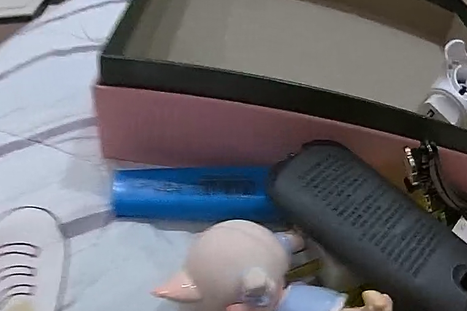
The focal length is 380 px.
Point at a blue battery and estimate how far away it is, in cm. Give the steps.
Pixel: (166, 193)
Endpoints: (197, 167), (197, 220)
Size in the image = 220 − 167 = 53 px
Actual size ≈ 2.4 cm
Depth = focal length × actual size ÷ size in the image = 380 × 2.4 ÷ 53 = 17.2 cm
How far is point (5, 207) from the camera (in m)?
0.15
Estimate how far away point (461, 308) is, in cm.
10.2
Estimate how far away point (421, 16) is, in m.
0.31
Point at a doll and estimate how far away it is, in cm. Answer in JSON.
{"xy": [238, 265], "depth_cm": 11.8}
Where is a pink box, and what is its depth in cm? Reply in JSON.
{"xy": [146, 126], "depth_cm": 16.3}
